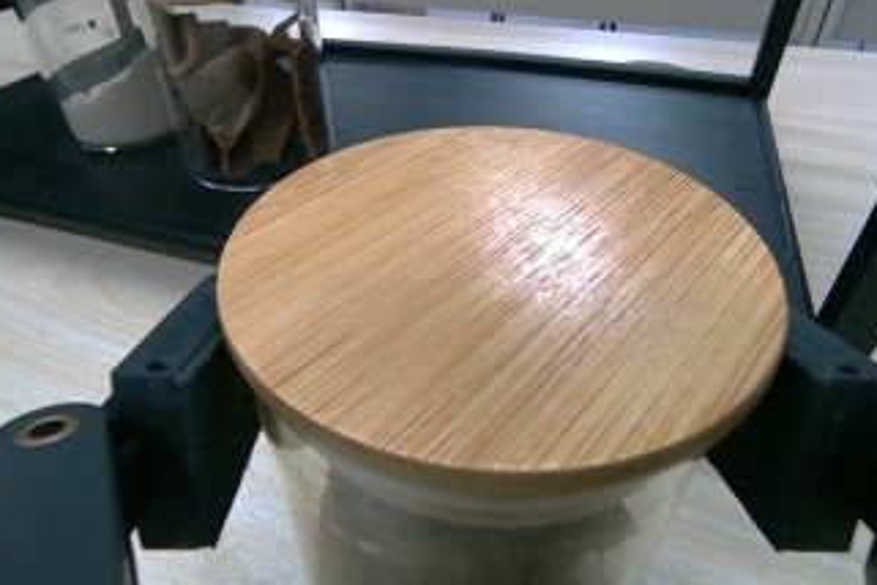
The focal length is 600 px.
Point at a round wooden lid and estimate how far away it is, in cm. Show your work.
Position in the image: (501, 296)
Endpoints: (219, 313), (785, 313)
Size in pixels = 785 - 219 = 566 px
Physical size ~ 5.4 cm
Distance from the camera = focal length * physical size / size in pixels = 600 * 5.4 / 566 = 5.7 cm
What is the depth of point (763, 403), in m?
0.072
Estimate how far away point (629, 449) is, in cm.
4.4
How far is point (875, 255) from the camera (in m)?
0.117
